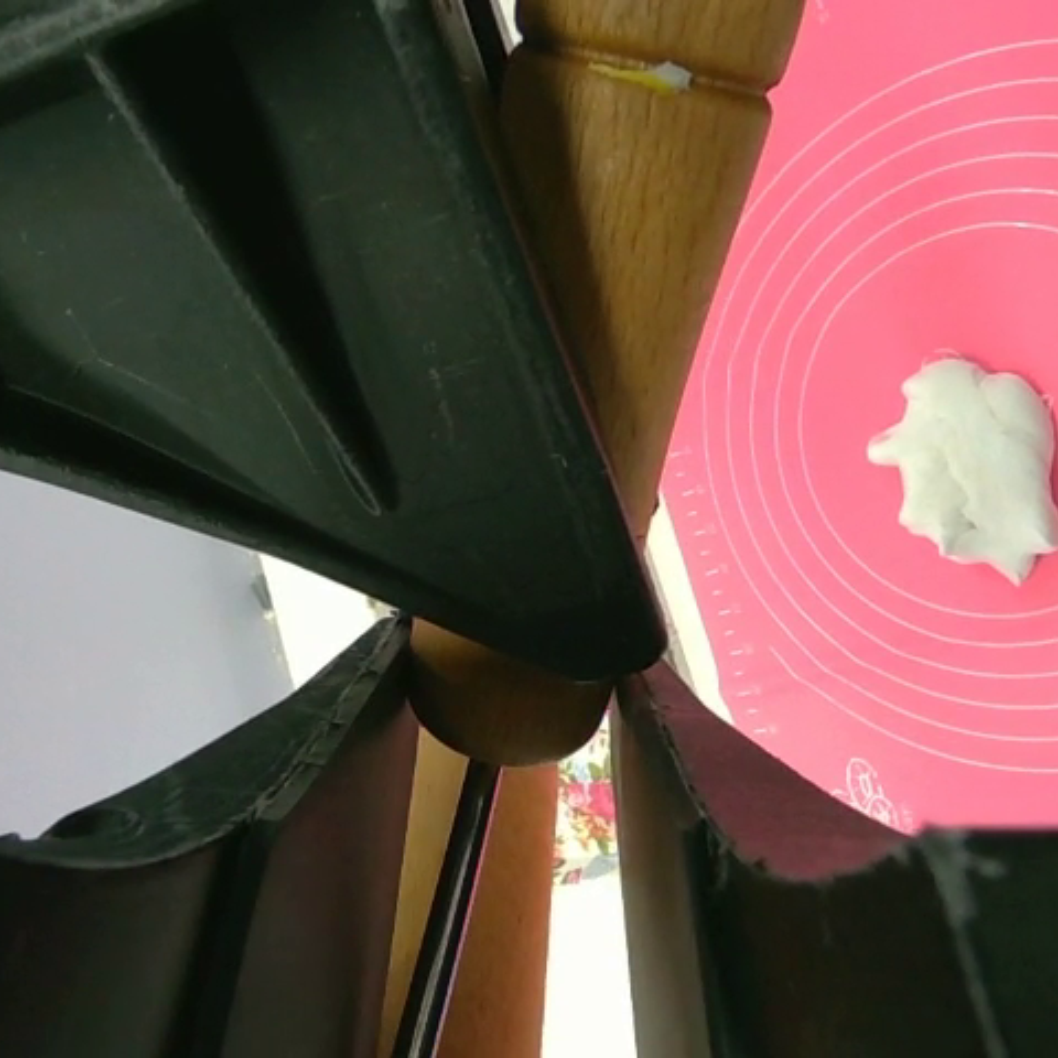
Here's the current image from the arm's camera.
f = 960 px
Prompt: I want to know how far the wooden rolling pin @ 638,76 is from the camera. [mm] Just the number.
Response: 85

Prompt: What would you say the width of the dough @ 968,446 is, in mm? Just the number.
Response: 60

Prompt: Along the viewing direction, how far away is the dough @ 968,446, in mm? Just the number.
Response: 339

Prompt: How far is the dough @ 968,446 from the wooden rolling pin @ 638,76, in mm? Just the number.
Response: 292

